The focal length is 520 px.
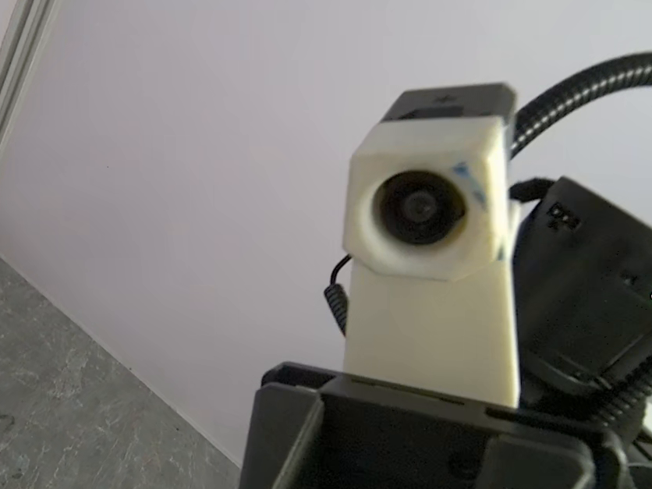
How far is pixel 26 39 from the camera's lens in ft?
2.215

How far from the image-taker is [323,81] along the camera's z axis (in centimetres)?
67.9

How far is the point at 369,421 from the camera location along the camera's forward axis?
0.515ft

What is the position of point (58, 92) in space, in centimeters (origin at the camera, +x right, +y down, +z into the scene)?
(-37.4, -20.4, 70.3)

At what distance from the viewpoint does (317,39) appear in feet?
2.206

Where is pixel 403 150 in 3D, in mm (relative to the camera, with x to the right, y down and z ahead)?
(16, -20, 141)

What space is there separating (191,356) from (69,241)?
247mm

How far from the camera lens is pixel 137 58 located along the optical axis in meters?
0.690

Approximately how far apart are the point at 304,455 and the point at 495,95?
0.317 feet

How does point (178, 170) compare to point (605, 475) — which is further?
point (178, 170)

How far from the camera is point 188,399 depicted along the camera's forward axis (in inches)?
29.51

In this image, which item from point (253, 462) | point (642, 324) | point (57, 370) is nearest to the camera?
point (253, 462)

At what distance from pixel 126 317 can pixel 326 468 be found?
2.134 feet

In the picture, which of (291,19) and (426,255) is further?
(291,19)

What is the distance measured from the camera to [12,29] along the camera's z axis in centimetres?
66.9

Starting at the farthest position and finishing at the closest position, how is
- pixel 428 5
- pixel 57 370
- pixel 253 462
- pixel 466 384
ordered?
pixel 428 5 > pixel 57 370 > pixel 466 384 > pixel 253 462

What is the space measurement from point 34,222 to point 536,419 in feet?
2.495

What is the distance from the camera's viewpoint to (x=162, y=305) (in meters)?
0.735

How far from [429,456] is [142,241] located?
2.105 feet

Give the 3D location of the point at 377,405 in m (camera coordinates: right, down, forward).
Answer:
(0.014, 0.043, 0.156)

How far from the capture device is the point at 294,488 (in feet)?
0.442

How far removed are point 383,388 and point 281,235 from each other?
1.811 feet
